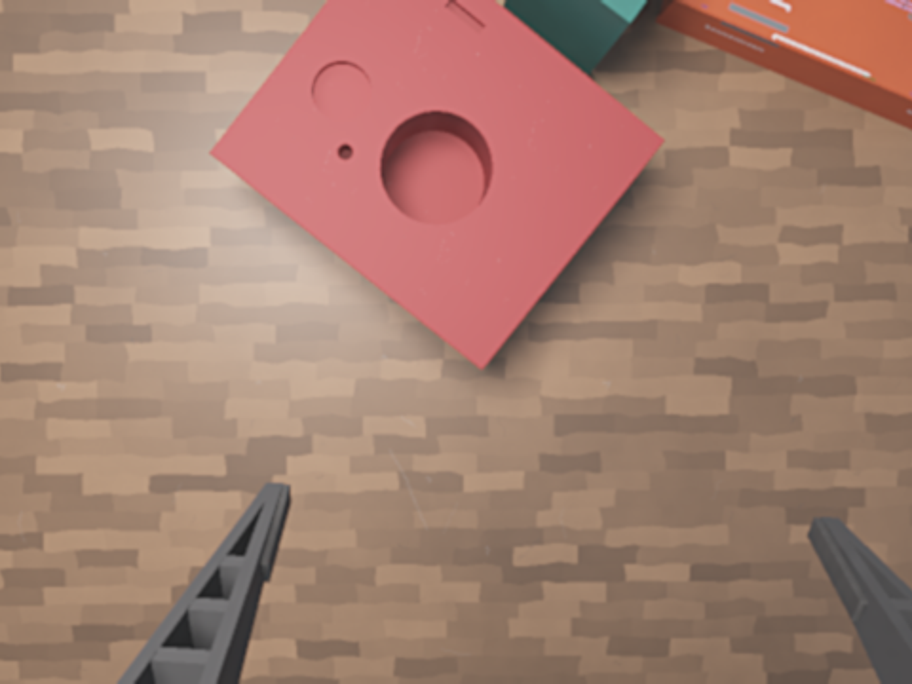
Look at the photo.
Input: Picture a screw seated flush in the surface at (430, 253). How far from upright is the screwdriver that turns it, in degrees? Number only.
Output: 0
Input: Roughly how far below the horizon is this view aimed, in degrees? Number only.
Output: 86
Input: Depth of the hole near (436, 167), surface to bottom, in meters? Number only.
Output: 0.039
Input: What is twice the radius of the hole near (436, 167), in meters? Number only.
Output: 0.048
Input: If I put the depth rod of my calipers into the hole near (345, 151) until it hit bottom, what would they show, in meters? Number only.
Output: 0.013
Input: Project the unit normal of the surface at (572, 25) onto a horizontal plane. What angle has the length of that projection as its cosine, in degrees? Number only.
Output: 0
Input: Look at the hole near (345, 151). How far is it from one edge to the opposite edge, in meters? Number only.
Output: 0.007
